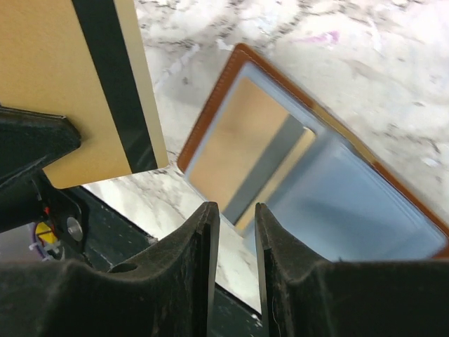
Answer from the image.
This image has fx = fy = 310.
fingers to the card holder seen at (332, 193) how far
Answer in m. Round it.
0.05
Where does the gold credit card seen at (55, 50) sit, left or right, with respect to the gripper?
left
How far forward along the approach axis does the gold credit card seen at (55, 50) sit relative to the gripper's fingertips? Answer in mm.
16
